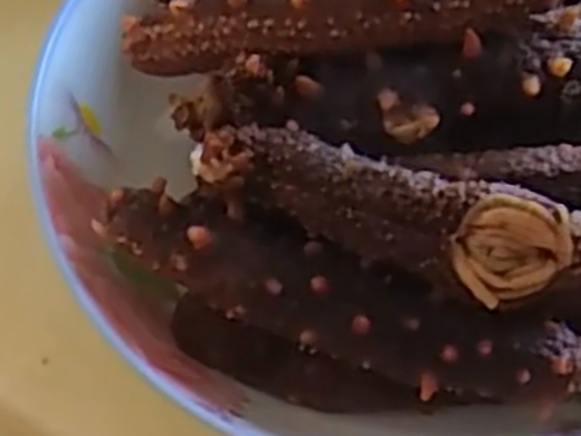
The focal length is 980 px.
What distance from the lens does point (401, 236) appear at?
206 millimetres

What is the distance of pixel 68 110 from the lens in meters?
0.25

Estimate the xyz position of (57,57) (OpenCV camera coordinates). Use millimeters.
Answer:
(-61, -42, 251)

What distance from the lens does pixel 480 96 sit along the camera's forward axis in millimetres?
222

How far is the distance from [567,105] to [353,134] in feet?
0.16

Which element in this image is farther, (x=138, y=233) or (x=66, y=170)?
(x=66, y=170)

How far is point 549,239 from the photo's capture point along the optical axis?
202mm

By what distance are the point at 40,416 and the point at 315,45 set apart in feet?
0.37

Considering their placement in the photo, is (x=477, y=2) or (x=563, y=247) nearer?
(x=563, y=247)

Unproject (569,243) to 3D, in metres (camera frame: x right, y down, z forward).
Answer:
(0.057, 0.005, 0.202)

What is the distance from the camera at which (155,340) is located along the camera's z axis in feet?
0.74

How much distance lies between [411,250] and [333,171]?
0.02m

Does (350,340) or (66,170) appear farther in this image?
(66,170)

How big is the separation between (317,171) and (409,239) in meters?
0.02

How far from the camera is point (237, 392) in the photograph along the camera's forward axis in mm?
224

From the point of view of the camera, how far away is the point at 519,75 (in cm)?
22.2

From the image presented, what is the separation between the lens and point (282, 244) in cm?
21.3

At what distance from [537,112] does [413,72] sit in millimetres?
30

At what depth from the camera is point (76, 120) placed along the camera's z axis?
9.99 inches

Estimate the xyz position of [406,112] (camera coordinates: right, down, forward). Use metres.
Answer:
(0.026, -0.024, 0.222)

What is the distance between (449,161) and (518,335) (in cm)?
4.3
